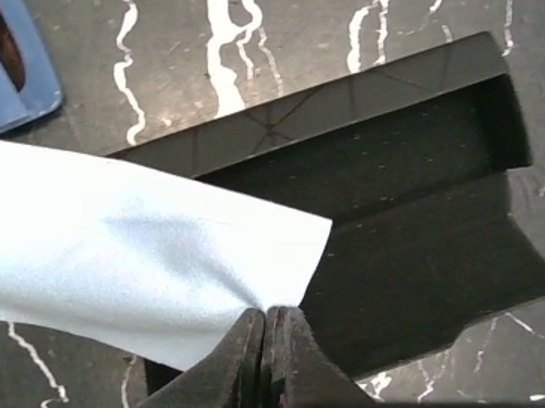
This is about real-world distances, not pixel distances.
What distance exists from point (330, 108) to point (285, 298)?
83 mm

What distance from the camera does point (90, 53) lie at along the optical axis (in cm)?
22.8

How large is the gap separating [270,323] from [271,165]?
11.3 centimetres

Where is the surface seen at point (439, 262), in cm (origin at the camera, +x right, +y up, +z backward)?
(6.6, -2.3, -22.9)

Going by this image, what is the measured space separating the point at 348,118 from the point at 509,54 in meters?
0.087

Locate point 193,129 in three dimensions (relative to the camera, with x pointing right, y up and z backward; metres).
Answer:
(-0.027, 0.025, -0.206)

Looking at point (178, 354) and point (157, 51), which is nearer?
point (178, 354)

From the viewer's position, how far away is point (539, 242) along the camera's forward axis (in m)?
0.246

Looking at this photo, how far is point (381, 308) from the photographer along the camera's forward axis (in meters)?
0.218

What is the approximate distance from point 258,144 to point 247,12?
0.203 feet

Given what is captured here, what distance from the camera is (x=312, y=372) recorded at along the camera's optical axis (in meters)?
0.095

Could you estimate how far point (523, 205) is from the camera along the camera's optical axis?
24.5 cm

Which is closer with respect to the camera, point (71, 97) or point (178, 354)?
point (178, 354)

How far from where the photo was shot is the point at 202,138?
8.02 inches

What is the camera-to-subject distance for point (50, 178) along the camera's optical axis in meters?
0.172

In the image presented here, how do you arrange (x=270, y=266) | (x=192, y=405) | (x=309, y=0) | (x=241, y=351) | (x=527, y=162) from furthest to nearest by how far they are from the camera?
(x=309, y=0) > (x=527, y=162) > (x=270, y=266) > (x=241, y=351) > (x=192, y=405)

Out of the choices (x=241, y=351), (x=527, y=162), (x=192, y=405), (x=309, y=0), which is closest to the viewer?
(x=192, y=405)

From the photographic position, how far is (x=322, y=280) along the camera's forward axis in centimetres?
22.8

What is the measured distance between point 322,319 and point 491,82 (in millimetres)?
108

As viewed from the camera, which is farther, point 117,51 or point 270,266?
point 117,51

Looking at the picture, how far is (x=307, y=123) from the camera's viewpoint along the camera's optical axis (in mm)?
204

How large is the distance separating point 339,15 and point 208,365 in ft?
0.569

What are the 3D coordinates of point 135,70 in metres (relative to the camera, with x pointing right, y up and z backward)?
(-0.052, 0.050, -0.230)
